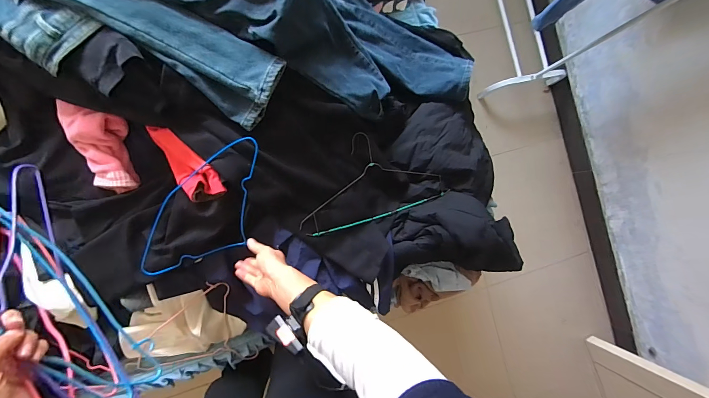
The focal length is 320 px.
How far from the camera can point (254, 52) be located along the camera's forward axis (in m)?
0.615

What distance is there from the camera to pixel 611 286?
60.68 inches

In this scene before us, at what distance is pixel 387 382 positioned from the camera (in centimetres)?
40.2

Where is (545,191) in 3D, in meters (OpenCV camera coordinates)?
(0.969, -0.036, 1.642)

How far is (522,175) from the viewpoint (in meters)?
1.696

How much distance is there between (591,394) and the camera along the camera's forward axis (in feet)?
5.471

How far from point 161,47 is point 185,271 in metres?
0.457

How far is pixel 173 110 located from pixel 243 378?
2.276ft

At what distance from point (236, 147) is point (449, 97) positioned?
51.6cm

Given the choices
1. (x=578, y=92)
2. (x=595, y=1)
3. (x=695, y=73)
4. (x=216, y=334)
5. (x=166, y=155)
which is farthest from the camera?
(x=578, y=92)

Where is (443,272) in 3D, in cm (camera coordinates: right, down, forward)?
(23.4, 19.4, 85.0)

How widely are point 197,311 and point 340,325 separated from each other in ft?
1.613

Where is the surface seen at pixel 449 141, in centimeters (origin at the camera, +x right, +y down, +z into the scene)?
(22.9, -14.0, 78.0)

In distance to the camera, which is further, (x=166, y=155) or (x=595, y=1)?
(x=595, y=1)

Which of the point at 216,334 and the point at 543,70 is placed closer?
the point at 216,334

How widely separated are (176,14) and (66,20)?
0.598 ft

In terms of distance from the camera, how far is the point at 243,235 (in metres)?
0.697

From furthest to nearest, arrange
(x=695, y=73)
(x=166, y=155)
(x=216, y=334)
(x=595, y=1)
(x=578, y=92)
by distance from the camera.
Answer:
(x=578, y=92)
(x=595, y=1)
(x=695, y=73)
(x=216, y=334)
(x=166, y=155)

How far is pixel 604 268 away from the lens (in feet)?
5.050

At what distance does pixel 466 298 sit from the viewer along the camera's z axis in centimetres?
154.9

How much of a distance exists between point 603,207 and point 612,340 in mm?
680

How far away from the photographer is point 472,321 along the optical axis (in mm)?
1537
